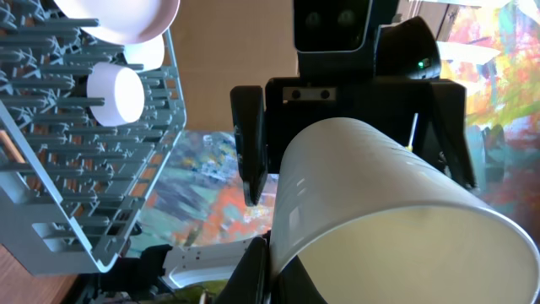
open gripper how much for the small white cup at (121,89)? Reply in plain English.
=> Approximately 3.8 inches.
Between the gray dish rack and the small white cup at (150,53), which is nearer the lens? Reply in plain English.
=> The gray dish rack, by the look of it.
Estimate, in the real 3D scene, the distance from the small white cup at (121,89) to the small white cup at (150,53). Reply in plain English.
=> They're about 5.6 inches apart.
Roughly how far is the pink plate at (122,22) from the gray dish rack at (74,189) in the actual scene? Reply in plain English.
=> The distance is about 11.7 inches.
